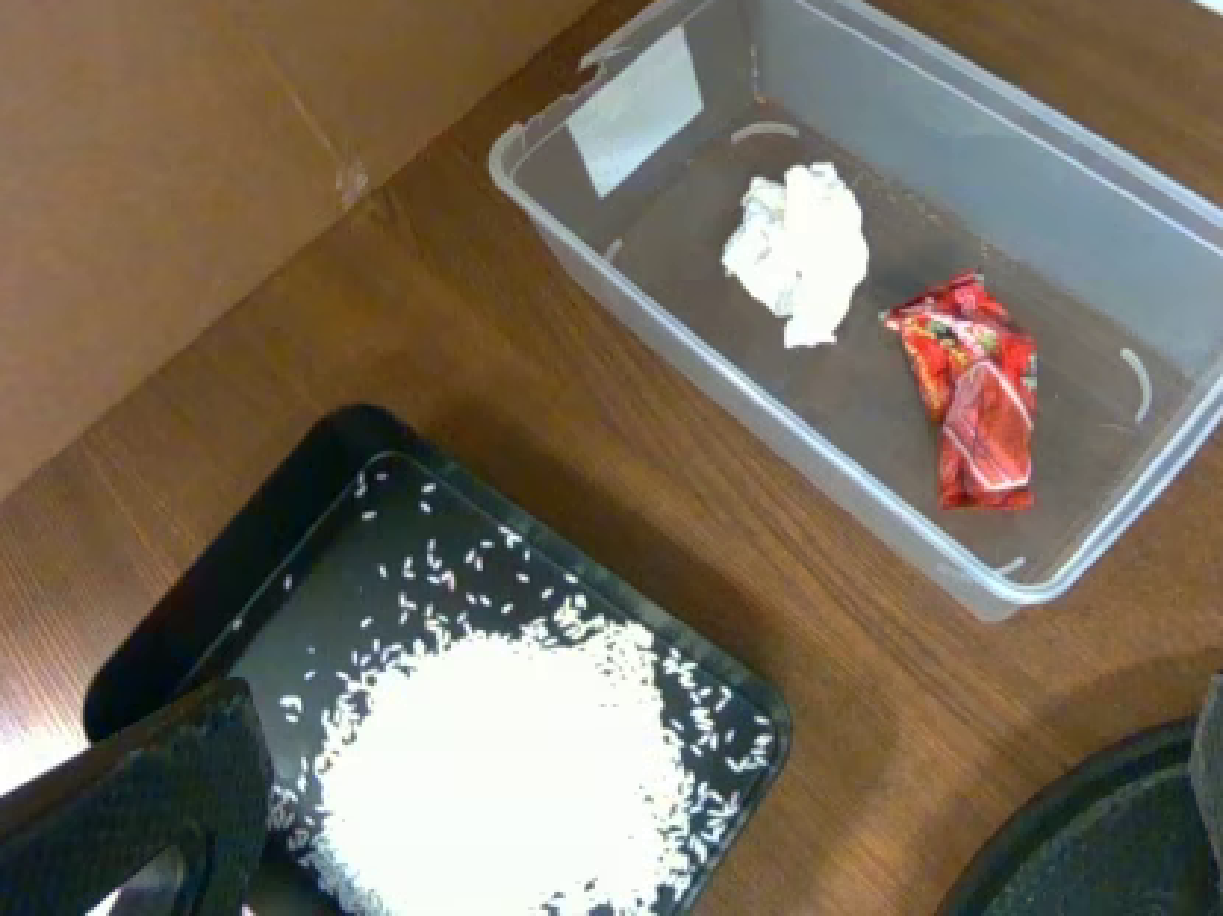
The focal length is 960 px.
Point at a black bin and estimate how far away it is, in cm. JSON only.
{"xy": [178, 652], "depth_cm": 43.1}
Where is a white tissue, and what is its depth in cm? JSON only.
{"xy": [797, 248], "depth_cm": 48.4}
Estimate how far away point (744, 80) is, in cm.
54.9
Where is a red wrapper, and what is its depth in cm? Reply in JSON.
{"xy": [968, 387], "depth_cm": 43.5}
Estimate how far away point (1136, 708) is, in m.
0.40
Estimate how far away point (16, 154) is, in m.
0.41
